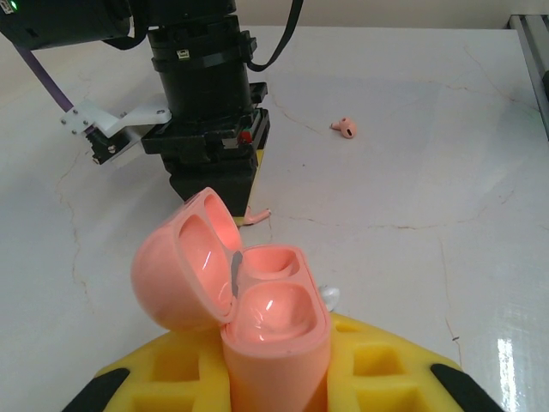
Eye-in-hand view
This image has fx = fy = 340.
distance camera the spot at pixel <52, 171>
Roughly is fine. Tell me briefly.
Roughly 38 cm.
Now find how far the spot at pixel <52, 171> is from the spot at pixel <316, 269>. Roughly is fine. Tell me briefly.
Around 32 cm, point to point.
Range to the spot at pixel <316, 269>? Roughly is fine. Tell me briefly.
Maybe 25 cm.
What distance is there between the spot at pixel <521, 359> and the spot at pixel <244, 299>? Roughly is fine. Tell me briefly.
Roughly 21 cm in a straight line.
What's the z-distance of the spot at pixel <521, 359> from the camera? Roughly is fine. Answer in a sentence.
Its depth is about 20 cm.
